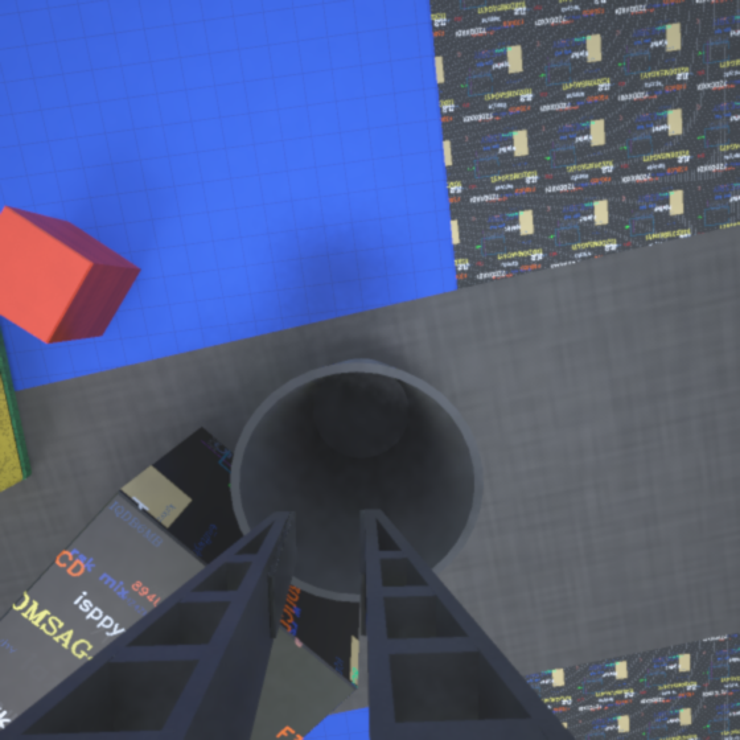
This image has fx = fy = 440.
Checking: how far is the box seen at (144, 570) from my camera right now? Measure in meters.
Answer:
0.17 meters
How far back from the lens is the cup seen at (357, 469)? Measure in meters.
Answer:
0.24 meters
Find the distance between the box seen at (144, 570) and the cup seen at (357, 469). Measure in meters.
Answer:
0.11 meters
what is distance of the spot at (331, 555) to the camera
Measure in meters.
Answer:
0.17 meters
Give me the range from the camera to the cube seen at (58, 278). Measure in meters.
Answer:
0.20 meters
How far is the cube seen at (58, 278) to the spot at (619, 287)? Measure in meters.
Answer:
0.28 meters
